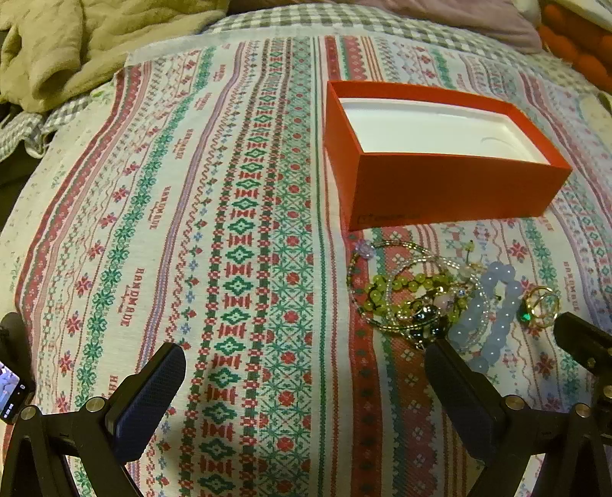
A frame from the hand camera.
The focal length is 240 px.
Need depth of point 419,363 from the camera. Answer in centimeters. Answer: 14.4 centimetres.
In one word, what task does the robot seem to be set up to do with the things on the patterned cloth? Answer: Tidying
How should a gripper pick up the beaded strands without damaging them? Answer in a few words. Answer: Gently, without pulling or snagging
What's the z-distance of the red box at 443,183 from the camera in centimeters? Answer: Its depth is about 16.3 centimetres.
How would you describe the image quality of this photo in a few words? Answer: Slightly soft and grainy
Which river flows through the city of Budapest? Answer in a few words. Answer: The Danube
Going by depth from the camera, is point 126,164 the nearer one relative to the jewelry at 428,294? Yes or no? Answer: No
